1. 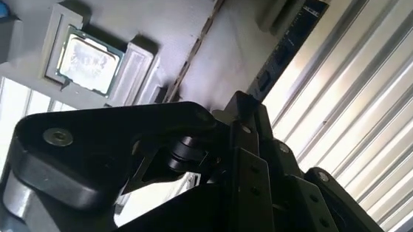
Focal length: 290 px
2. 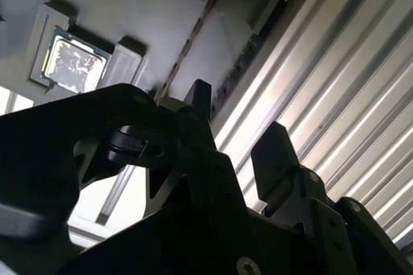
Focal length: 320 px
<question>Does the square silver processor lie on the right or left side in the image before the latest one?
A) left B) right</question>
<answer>A)</answer>
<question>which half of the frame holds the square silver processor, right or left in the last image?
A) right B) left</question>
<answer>B)</answer>
